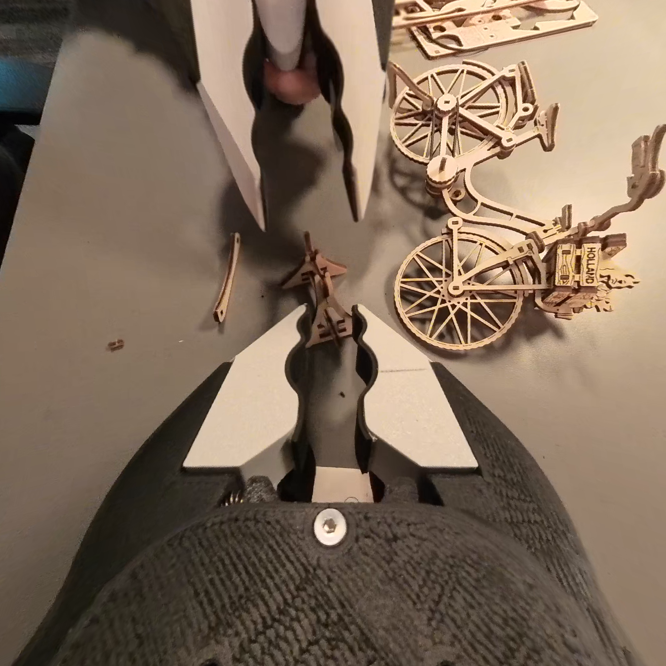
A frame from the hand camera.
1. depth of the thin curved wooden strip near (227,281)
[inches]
6.4
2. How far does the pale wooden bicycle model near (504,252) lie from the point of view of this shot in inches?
5.8
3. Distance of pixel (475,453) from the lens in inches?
2.6
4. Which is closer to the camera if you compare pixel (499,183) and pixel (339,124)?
pixel (339,124)
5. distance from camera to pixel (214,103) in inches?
4.9
